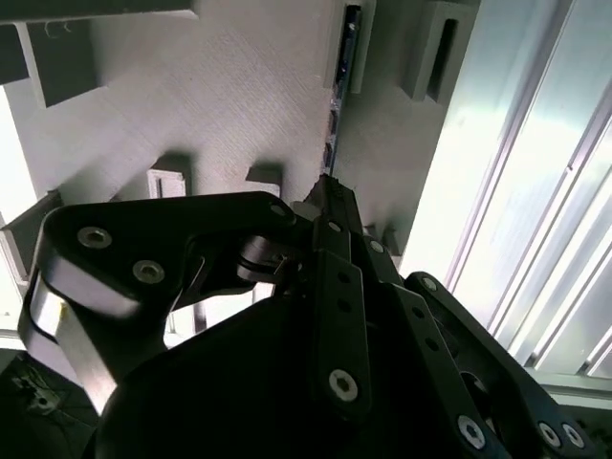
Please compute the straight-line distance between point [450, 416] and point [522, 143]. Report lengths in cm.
Around 16.2 cm.

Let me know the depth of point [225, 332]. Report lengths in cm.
7.5 cm from the camera.

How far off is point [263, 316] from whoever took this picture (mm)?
I'd say 82 mm.

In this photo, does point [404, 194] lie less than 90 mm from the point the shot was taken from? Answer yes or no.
No.

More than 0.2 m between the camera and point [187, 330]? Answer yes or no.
Yes.

